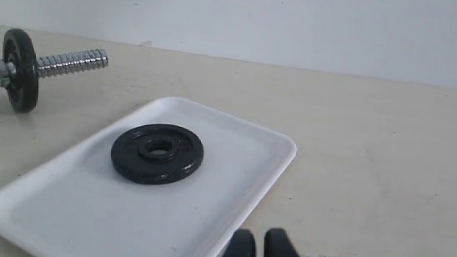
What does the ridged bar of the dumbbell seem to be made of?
Shiny metal
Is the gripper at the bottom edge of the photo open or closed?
The gripper is nearly closed, with only a narrow gap between its fingertips.
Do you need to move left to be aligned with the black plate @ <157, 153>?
yep
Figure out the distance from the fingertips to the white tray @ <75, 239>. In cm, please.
26.8
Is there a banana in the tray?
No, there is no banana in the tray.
